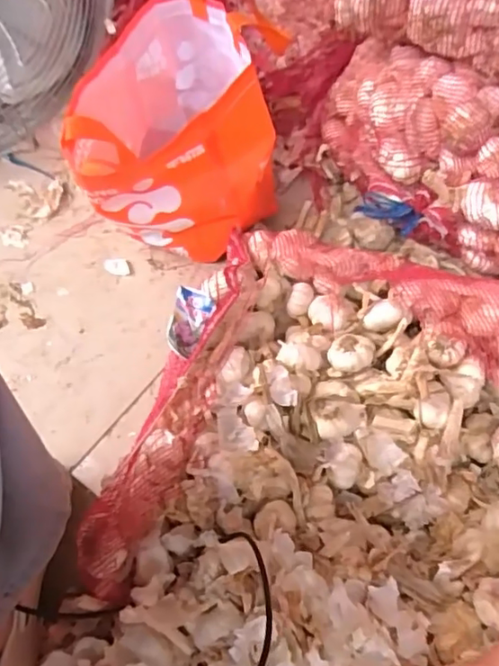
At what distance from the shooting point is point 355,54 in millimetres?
750

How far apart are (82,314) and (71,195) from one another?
0.22 meters

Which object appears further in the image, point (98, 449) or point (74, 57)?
point (74, 57)

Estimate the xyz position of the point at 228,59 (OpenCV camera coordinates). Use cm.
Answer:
(-2.6, -34.4, 71.3)

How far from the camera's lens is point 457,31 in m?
0.56

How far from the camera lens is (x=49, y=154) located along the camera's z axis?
2.997 feet

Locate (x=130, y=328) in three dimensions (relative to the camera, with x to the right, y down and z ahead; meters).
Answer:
(-0.160, -0.005, 0.746)

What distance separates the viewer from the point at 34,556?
1.568 ft

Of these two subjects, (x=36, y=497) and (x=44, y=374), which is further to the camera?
(x=44, y=374)

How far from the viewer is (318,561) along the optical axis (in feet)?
1.62

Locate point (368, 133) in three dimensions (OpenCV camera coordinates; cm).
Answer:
(14.3, -24.0, 67.9)

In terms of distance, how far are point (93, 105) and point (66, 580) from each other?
0.53m

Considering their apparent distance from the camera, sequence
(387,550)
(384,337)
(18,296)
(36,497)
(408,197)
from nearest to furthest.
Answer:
(36,497)
(387,550)
(384,337)
(408,197)
(18,296)

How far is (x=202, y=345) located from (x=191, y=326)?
25 mm

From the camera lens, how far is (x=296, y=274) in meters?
0.65

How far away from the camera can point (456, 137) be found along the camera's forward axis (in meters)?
0.59

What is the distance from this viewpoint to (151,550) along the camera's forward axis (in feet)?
1.75

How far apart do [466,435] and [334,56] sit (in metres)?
0.56

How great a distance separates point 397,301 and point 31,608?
18.43 inches

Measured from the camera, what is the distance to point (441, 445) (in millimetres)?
549

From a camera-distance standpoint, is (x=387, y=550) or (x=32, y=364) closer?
(x=387, y=550)

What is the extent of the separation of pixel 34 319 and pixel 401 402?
0.50 metres

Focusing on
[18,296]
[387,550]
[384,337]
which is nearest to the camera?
[387,550]
